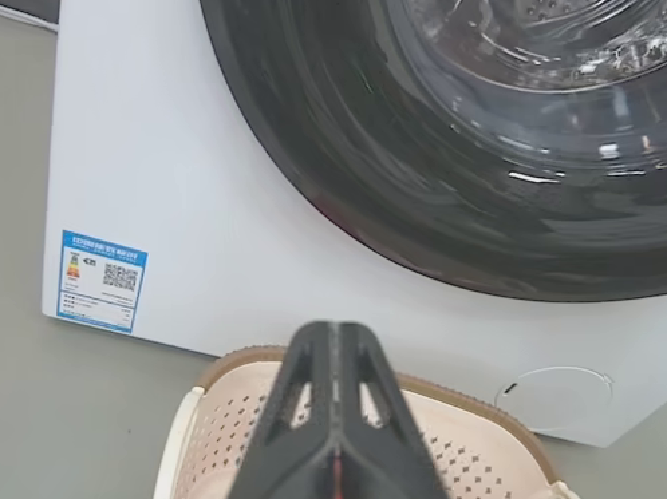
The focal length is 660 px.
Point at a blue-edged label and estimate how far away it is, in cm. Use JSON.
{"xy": [99, 262], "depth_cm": 55.8}
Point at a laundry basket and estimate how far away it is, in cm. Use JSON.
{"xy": [504, 487], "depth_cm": 54.1}
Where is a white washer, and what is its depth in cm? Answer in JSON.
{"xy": [194, 256], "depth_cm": 54.4}
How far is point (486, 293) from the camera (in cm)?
51.2
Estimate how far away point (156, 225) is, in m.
0.522
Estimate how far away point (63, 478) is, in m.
0.529
